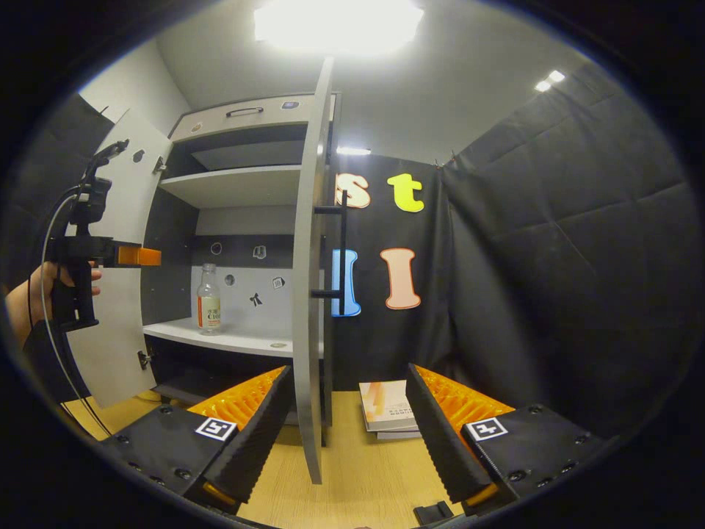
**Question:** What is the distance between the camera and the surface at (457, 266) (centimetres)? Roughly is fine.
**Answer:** roughly 106 cm

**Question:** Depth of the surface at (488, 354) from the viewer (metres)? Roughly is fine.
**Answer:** roughly 0.79 m

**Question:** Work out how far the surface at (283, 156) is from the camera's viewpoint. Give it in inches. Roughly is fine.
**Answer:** roughly 27 in

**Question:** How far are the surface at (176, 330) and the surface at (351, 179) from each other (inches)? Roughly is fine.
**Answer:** roughly 43 in

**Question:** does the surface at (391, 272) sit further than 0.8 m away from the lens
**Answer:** yes

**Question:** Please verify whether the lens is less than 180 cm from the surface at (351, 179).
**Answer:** yes

